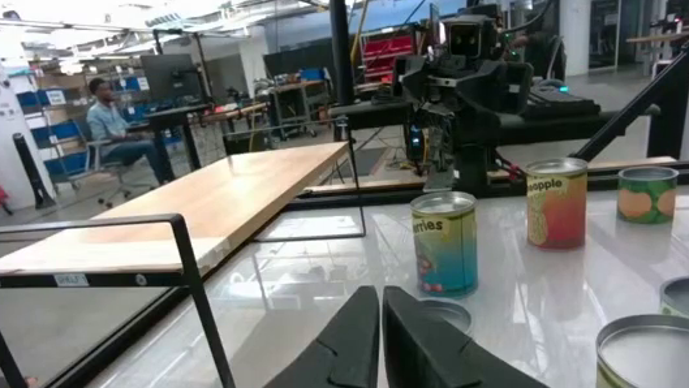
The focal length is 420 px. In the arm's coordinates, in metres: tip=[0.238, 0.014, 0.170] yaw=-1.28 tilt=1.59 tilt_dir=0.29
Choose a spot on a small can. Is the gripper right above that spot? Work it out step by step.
Small can: at (443, 208)
Where the gripper would land: below the picture
Gap right in the picture ≈ 0.080 m
Gap up in the picture ≈ 0.305 m
Picture right, in the arm's axes = (cos(yaw), sin(yaw)) = (cos(-1.28), sin(-1.28)) = (0.287, -0.958)
Picture up, in the arm's axes = (-sin(yaw), cos(yaw)) = (0.958, 0.287)
Move = gap right × picture right + gap up × picture up = 0.080 × (0.287, -0.958) + 0.305 × (0.958, 0.287) = (0.315, 0.011) m
Goal = tip + move = (0.238, 0.014) + (0.315, 0.011) = (0.553, 0.025) m
Distance to move = √(0.315² + 0.011²) = 0.315 m
Lined up (within 0.02 m)? 0.315 ≥ 0.02, so no
